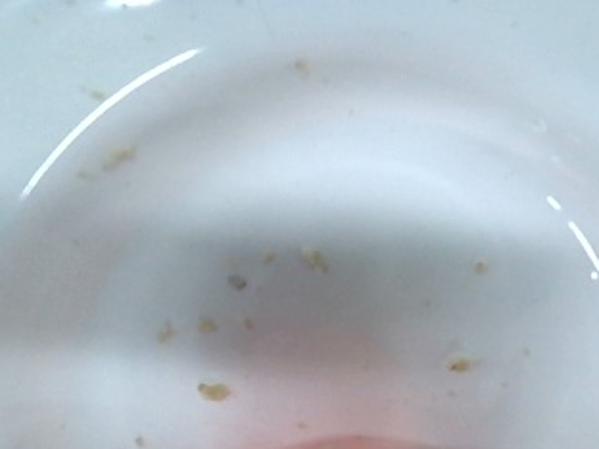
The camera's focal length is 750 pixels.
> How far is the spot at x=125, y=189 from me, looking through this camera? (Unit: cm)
16.3 centimetres.
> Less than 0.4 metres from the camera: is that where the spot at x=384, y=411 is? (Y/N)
Y.
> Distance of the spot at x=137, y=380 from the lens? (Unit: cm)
17.6 centimetres.
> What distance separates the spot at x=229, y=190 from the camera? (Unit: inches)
6.6 inches.
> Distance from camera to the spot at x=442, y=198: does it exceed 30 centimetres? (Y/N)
N.
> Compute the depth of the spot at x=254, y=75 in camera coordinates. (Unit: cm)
15.6 centimetres.
